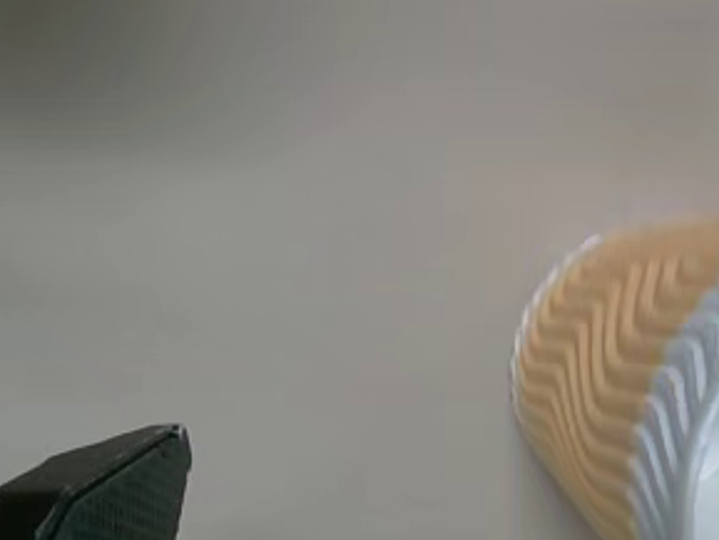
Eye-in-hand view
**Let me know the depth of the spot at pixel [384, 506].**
18.5cm

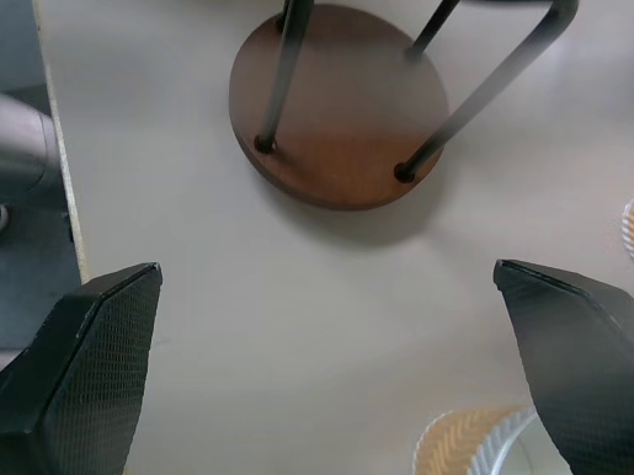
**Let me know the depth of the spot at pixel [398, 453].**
22.8cm

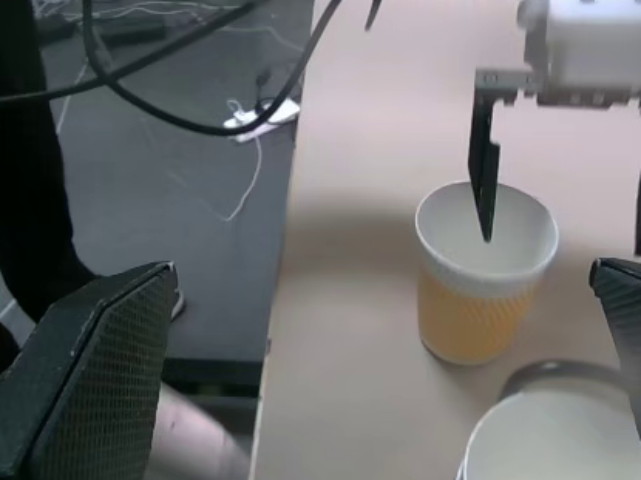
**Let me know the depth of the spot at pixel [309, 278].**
39.7cm

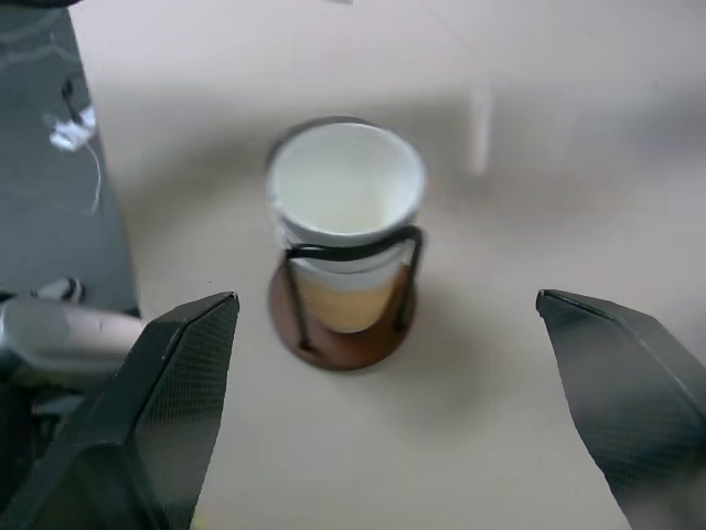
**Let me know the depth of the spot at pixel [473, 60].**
46.4cm

